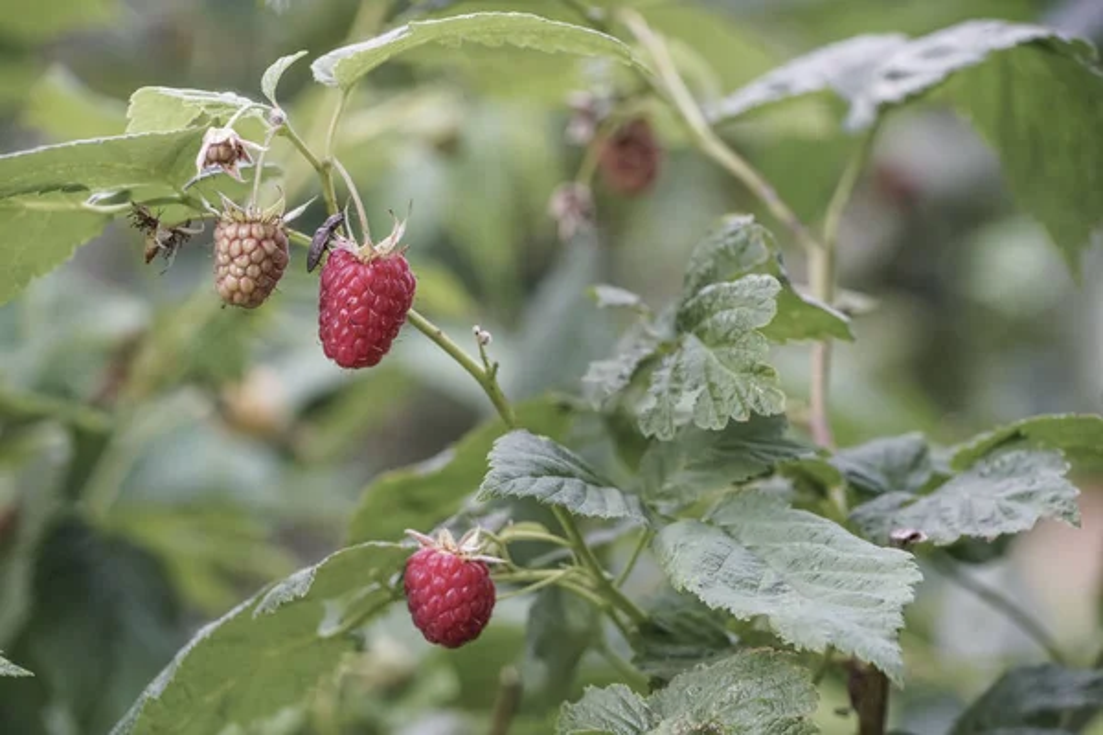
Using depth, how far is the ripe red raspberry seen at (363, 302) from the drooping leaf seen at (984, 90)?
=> 18.7 cm
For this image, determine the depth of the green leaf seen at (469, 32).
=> 39.4 cm
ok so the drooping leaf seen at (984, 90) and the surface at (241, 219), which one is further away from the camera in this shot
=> the drooping leaf seen at (984, 90)
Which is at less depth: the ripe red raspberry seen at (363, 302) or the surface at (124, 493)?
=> the ripe red raspberry seen at (363, 302)
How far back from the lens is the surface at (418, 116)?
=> 71.8 cm
